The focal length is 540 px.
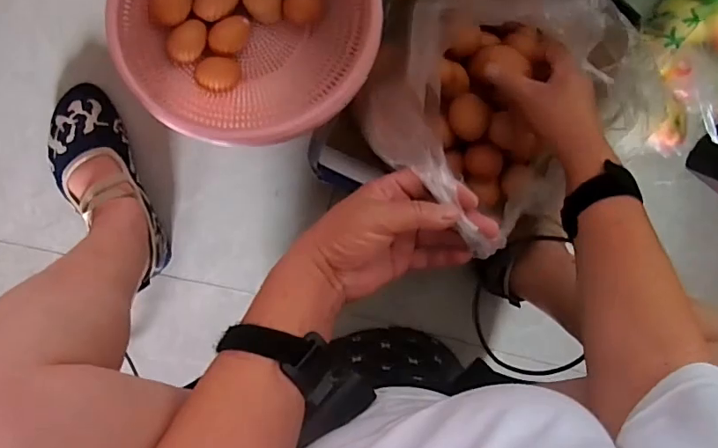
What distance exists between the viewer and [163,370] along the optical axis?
25.23 inches

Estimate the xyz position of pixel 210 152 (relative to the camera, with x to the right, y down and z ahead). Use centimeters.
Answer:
(-17.2, -8.9, 62.7)

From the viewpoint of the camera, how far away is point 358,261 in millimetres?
385

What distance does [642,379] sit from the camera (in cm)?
31.9

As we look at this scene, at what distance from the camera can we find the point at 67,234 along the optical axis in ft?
2.002

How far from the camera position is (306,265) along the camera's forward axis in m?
0.378

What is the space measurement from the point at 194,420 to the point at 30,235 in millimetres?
451

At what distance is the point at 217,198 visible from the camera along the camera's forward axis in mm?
640

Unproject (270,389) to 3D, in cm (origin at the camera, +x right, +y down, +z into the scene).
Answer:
(-5.5, 10.2, 32.3)

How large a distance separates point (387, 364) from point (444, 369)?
3.16 inches

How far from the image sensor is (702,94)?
60.4cm

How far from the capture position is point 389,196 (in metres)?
0.407

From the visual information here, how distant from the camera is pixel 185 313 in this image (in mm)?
651

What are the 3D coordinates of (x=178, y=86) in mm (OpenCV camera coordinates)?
(-184, -151, 538)
